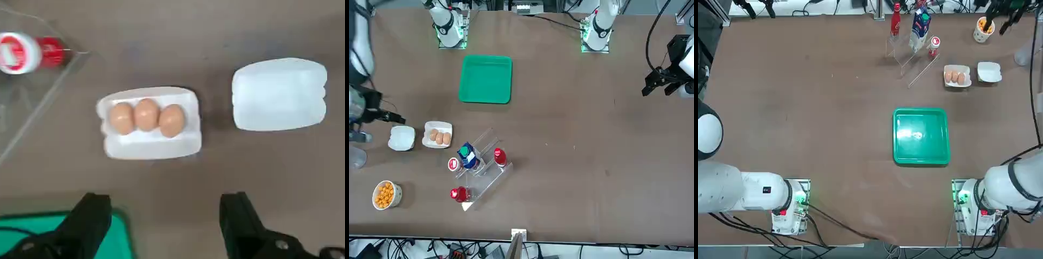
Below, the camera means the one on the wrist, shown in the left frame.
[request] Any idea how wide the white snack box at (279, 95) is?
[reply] 155mm
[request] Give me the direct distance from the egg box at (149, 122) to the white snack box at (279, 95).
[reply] 227mm
